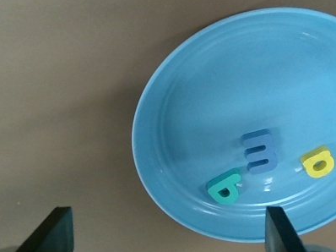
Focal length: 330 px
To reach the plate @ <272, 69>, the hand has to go right.
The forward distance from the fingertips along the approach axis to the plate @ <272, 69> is 8 cm.
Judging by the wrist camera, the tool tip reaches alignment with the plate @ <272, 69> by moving up.
